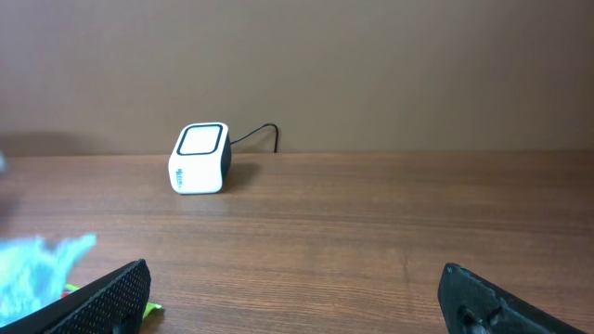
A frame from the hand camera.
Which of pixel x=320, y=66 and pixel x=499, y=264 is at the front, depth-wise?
pixel x=499, y=264

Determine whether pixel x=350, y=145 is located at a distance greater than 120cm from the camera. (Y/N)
N

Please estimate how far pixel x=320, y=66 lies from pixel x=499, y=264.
around 40.9cm

